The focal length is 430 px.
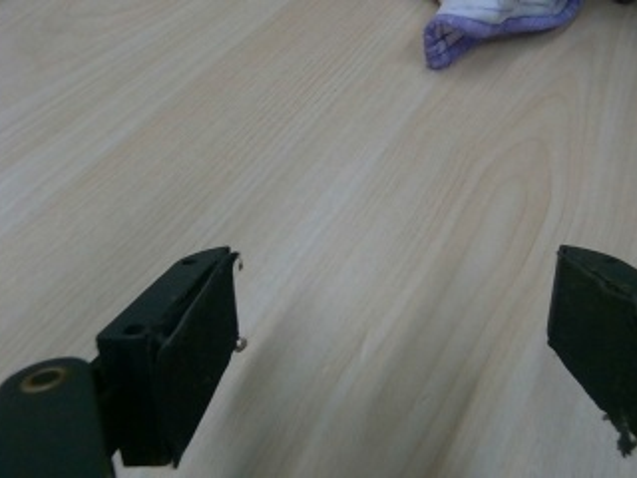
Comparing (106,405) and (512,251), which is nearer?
(106,405)

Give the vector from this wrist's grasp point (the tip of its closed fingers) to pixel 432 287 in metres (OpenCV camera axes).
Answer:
(0.015, 0.007, 0.018)

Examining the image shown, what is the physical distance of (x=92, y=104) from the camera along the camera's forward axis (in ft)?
0.56

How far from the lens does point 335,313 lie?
127 millimetres

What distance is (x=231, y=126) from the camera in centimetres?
16.4

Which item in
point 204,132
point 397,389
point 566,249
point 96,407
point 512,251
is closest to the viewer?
point 96,407

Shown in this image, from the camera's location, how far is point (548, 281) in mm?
131

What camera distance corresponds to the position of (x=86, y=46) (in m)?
0.19

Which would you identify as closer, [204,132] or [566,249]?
[566,249]

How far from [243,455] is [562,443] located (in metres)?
0.08

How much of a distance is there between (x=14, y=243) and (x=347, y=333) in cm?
10.4

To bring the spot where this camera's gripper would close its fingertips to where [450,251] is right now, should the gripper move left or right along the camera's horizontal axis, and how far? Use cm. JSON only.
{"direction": "right", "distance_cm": 2.2}

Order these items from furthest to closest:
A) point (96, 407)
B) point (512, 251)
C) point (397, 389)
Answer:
point (512, 251) → point (397, 389) → point (96, 407)

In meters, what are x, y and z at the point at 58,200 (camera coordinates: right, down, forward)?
(-0.083, -0.013, 0.147)

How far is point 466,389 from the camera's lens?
115 millimetres

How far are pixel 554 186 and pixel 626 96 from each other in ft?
0.22

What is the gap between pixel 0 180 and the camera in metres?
0.15

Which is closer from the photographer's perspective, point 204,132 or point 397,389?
point 397,389

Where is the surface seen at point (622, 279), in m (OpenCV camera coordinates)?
(0.054, 0.007, 0.071)

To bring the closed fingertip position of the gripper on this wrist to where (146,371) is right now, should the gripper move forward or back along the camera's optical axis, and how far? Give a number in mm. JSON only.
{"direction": "back", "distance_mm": 47}

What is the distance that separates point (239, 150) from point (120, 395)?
0.350 feet

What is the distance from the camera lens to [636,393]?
6.4cm

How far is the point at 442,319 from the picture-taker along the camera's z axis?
0.12 meters

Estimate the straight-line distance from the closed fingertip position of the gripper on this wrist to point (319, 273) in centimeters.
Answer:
2.9

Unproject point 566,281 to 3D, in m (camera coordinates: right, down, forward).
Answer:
(0.051, 0.009, 0.083)

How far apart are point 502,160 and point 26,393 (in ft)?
0.50

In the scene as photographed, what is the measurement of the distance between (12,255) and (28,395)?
3.68 inches
